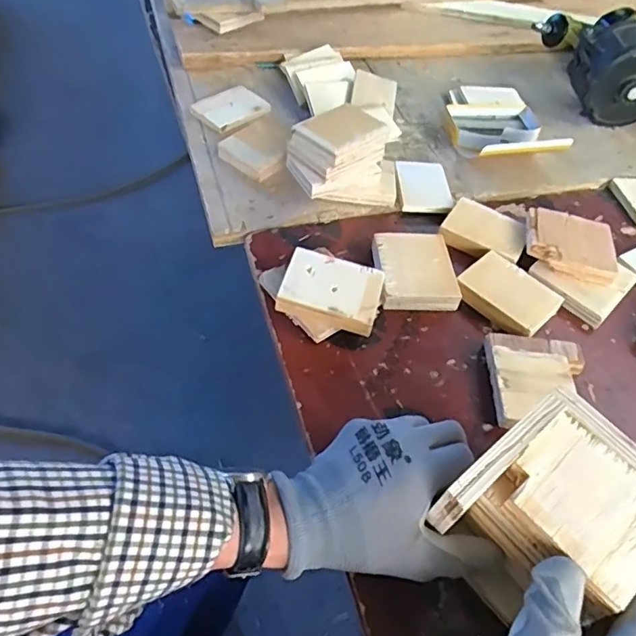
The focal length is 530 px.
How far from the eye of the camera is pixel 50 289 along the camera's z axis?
128.7 centimetres

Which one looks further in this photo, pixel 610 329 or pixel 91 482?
pixel 610 329

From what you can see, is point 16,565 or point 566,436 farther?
point 566,436

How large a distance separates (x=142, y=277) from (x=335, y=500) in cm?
111.3

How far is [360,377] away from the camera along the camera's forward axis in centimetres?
47.5

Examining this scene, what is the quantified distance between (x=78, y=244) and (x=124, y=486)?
1184 mm

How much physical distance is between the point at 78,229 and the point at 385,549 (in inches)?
49.22

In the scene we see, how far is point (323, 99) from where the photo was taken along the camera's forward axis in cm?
72.4

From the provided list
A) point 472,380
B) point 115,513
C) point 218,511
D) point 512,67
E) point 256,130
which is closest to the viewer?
point 115,513

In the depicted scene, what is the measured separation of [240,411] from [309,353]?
33.75 inches

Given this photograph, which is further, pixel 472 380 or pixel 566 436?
pixel 472 380

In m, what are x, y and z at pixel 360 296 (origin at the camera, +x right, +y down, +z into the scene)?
(0.040, -0.020, 0.484)

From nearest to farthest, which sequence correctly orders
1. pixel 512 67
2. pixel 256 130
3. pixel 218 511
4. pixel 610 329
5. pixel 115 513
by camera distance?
pixel 115 513, pixel 218 511, pixel 610 329, pixel 256 130, pixel 512 67

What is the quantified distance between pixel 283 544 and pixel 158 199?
1248 millimetres

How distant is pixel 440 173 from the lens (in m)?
0.66

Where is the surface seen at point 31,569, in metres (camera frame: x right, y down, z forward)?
(-0.136, 0.119, 0.262)

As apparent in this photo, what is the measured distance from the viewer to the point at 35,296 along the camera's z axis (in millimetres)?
1275

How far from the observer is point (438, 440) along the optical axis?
373 millimetres

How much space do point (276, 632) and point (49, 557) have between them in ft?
2.57

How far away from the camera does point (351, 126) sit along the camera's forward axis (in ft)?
1.89

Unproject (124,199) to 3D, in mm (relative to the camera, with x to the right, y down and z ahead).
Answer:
(-511, -314, 1401)

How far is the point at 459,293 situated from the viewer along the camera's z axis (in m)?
0.52

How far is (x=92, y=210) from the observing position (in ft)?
4.53
